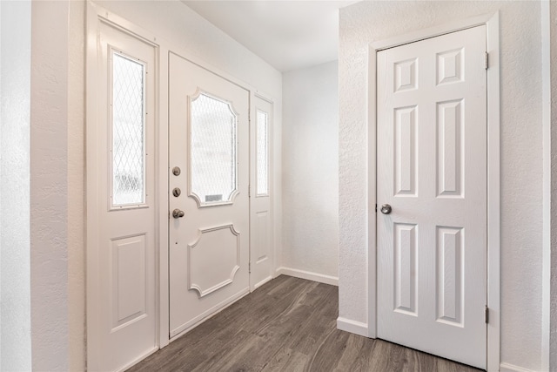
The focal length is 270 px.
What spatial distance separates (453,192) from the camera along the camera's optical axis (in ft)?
5.31

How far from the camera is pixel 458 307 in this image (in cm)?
161

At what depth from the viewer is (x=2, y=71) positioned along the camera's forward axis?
1046 mm

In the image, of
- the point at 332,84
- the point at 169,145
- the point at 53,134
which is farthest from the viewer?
the point at 332,84

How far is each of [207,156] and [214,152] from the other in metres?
0.09

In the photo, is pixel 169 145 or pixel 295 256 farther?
pixel 295 256

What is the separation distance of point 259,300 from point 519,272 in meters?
1.90

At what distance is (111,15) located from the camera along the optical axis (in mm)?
1478

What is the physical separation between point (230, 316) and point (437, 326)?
1491mm

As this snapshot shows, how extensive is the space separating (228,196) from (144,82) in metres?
1.11

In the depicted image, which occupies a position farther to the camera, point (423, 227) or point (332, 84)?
point (332, 84)

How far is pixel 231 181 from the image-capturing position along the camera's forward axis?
2432 mm

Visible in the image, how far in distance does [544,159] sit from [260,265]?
2336 millimetres

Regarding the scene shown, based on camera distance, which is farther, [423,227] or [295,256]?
[295,256]

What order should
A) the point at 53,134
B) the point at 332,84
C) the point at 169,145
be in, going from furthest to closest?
the point at 332,84 → the point at 169,145 → the point at 53,134

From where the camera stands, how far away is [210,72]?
215 cm

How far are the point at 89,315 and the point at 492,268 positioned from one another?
223 centimetres

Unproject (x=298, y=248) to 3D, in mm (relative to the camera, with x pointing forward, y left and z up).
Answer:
(3051, -235, -719)

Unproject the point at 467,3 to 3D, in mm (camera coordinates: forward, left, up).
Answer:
(1589, -1132, 1093)

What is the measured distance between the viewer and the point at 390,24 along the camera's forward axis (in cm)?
181

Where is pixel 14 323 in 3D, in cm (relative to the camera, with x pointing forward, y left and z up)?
(99, 98, -51)

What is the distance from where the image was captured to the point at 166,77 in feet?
5.86

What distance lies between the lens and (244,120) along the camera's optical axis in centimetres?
254
